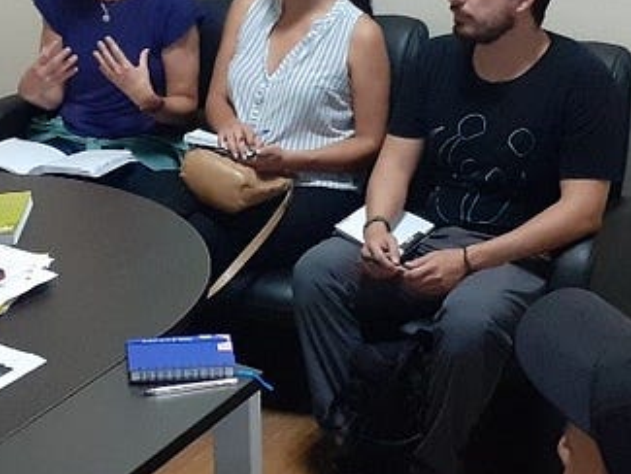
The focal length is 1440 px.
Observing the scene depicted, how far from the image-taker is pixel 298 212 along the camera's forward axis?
314cm

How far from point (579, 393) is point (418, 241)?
1.65 metres

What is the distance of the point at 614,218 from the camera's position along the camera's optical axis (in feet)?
9.85

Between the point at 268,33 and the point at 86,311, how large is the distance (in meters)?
1.31

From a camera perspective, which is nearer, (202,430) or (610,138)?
(202,430)

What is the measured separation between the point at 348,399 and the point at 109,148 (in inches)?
35.9

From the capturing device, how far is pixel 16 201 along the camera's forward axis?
8.45 ft

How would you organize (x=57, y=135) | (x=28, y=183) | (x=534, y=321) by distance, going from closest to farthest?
1. (x=534, y=321)
2. (x=28, y=183)
3. (x=57, y=135)

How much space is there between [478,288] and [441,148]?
1.18 ft

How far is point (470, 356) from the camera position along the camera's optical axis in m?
2.74

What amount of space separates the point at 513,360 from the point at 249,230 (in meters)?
0.67

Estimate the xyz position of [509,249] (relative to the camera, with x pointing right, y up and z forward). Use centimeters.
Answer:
(38, -2, 287)

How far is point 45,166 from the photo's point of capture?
10.7 feet

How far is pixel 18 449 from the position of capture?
5.80 feet

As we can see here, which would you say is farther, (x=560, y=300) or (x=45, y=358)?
(x=45, y=358)

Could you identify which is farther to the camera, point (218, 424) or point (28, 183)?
point (28, 183)

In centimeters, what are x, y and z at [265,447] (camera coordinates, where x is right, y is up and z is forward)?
(-11, -46, 317)

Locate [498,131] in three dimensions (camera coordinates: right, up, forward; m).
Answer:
(0.36, 0.21, 2.94)

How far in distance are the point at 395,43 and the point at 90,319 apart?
4.64 feet

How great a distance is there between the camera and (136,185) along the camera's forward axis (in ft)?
10.7

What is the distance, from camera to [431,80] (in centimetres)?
303

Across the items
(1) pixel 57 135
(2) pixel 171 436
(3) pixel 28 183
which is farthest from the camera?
(1) pixel 57 135

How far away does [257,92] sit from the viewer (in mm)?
3267
